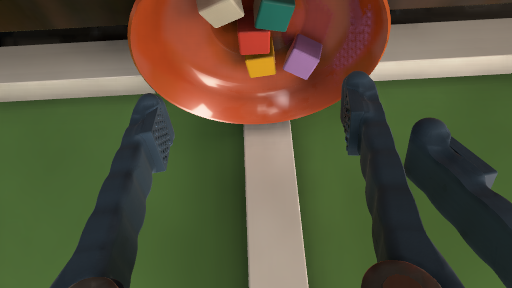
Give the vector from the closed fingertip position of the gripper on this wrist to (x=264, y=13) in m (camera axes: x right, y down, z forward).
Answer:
(0.007, -0.067, 0.025)

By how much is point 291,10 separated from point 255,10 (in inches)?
1.06

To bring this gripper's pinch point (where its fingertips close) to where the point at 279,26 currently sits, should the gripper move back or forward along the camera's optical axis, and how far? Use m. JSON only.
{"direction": "forward", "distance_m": 0.036}

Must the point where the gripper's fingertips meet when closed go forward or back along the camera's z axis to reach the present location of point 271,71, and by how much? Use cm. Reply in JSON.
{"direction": "forward", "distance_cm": 8.0}

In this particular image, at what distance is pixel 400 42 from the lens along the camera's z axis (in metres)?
0.357

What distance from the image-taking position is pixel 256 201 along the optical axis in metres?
0.278

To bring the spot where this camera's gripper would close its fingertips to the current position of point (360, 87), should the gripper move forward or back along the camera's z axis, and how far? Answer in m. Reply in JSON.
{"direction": "back", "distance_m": 0.025}

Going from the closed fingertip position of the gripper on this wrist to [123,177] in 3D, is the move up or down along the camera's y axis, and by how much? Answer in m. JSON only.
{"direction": "down", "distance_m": 0.035}

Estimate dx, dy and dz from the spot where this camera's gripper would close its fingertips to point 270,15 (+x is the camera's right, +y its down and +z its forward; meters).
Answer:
(0.011, -0.067, 0.027)

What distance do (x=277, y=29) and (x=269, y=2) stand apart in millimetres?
23

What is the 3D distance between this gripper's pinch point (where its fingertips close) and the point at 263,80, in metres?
0.122

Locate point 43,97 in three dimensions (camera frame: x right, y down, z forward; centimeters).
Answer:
(-26.9, -5.9, 37.4)

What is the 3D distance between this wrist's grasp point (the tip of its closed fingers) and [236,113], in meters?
0.119

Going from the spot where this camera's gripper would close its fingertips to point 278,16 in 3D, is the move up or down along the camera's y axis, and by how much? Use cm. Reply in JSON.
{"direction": "up", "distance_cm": 6.6}

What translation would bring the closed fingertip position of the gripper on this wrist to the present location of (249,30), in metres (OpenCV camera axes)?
(-0.003, -0.062, 0.040)

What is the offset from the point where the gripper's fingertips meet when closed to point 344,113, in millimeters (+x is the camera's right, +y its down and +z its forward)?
(51, 4, -10)

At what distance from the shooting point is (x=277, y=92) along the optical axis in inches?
11.59

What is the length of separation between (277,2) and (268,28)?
21 mm

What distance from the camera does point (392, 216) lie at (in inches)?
3.41

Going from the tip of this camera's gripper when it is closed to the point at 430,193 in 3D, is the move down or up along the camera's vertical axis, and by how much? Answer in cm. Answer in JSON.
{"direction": "down", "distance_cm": 4.3}
